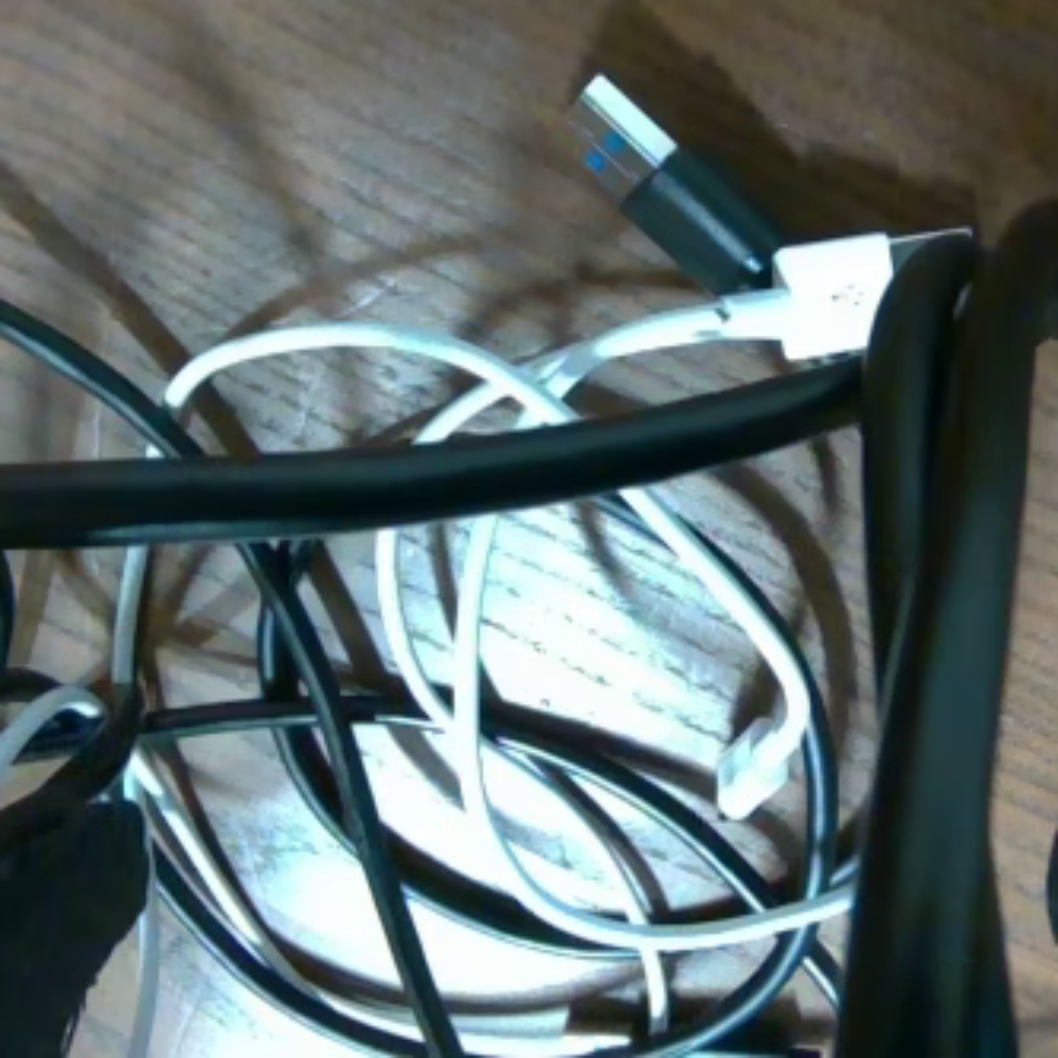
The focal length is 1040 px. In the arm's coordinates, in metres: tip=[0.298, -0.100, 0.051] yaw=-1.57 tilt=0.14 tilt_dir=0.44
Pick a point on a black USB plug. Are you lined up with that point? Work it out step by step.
Black USB plug: at (668, 185)
Going straight down, the gripper lands at: (622, 579)
Error right in the image ≈ 0.005 m
Error up in the image ≈ 0.057 m
Image right, in the arm's axes = (cos(yaw), sin(yaw)) = (cos(-1.57), sin(-1.57)) = (0.001, -1.000)
Image up, in the arm's axes = (-sin(yaw), cos(yaw)) = (1.000, 0.001)
Move = error right * image right + error up * image up = 0.005 * (0.001, -1.000) + 0.057 * (1.000, 0.001) = (0.057, -0.005) m
New position = tip + move = (0.298, -0.100) + (0.057, -0.005) = (0.355, -0.105) m
Length of the move = sqrt(0.057^2 + (-0.005)^2) = 0.057 m
Lined up (within 0.02 m)? 0.057 >= 0.02, so no
